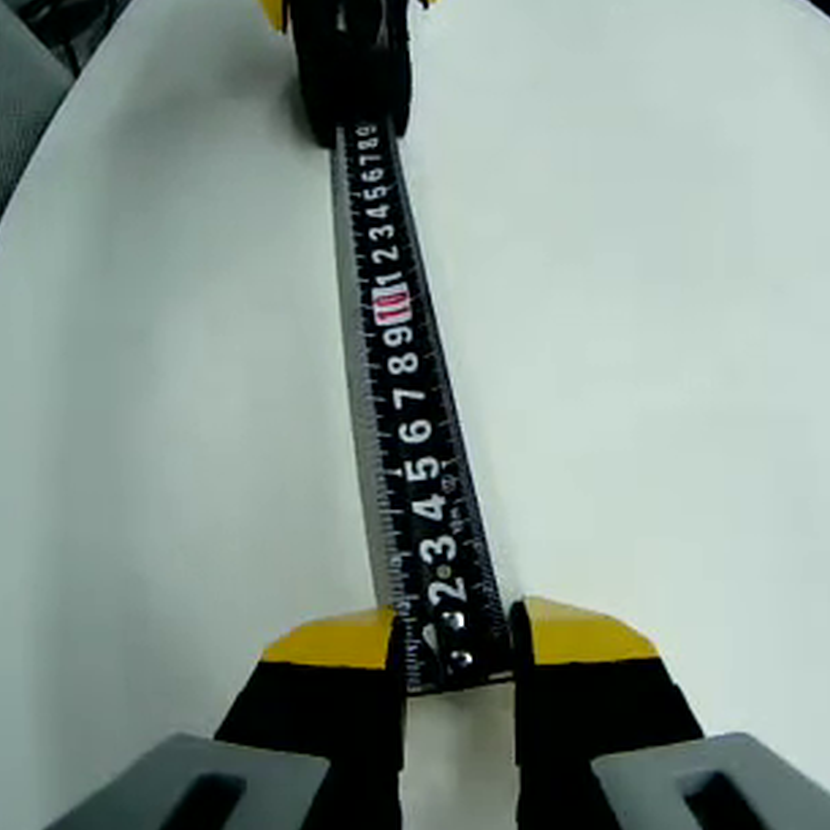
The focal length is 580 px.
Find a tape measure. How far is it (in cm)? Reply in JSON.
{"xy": [416, 486], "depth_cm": 13.3}
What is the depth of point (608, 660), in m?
0.08
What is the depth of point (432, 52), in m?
0.27
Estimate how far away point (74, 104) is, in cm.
26.9
